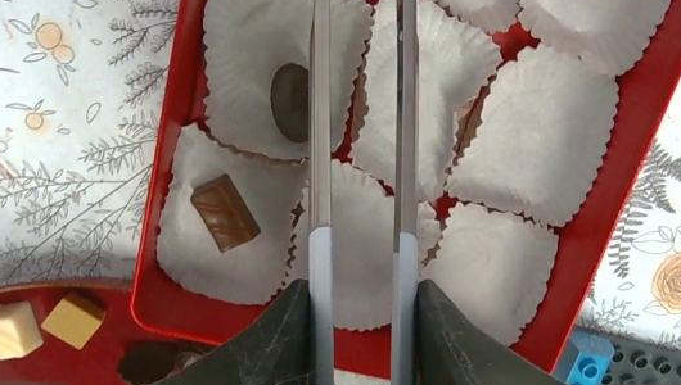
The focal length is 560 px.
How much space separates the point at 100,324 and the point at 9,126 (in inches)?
4.30

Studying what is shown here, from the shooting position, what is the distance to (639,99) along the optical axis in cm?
24.6

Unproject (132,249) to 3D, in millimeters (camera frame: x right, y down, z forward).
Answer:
(-111, 31, 301)

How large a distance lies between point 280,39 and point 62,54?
106mm

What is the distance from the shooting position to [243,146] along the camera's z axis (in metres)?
0.27

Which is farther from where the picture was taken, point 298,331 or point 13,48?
point 13,48

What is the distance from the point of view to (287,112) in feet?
0.87

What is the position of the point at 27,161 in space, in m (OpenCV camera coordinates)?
(-0.158, -0.016, 0.288)

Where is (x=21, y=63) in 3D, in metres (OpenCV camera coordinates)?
(-0.153, -0.062, 0.276)

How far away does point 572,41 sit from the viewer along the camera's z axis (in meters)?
0.26

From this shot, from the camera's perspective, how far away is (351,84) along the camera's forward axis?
26.4 cm

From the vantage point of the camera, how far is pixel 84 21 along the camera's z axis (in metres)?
0.27

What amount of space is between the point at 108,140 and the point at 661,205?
0.30 meters

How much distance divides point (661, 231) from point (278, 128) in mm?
222

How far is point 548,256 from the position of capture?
28.8cm

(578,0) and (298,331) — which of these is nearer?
(298,331)

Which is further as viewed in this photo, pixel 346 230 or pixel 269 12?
pixel 346 230

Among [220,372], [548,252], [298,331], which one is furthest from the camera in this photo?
[548,252]

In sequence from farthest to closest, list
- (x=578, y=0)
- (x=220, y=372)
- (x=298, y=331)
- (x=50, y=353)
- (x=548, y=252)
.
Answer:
(x=50, y=353), (x=548, y=252), (x=578, y=0), (x=298, y=331), (x=220, y=372)

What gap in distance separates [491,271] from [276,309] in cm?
21.2

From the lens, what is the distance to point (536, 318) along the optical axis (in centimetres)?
28.9

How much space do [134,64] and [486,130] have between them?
0.581ft

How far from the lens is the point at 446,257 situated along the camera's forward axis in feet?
0.99
